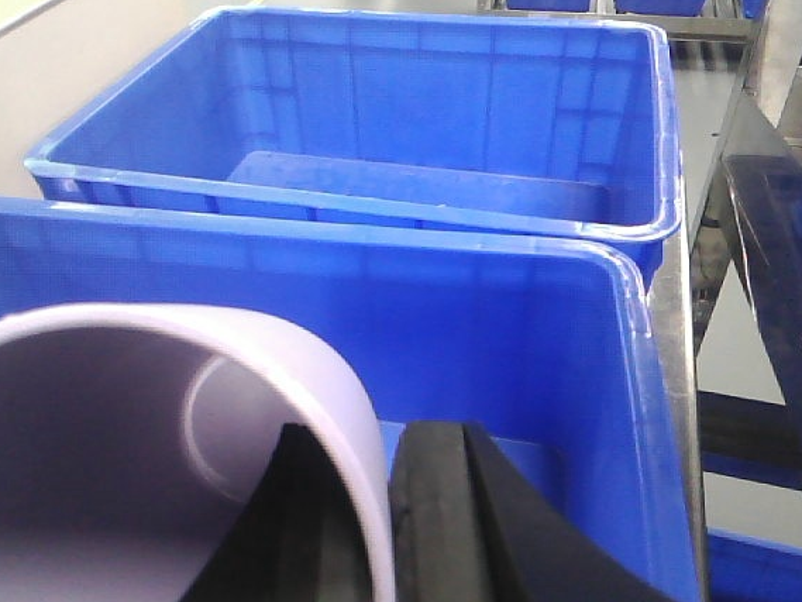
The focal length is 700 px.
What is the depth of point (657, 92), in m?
0.524
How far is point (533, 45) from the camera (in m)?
0.634
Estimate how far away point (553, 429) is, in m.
0.450
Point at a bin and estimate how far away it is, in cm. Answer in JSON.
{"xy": [447, 123], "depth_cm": 70.4}
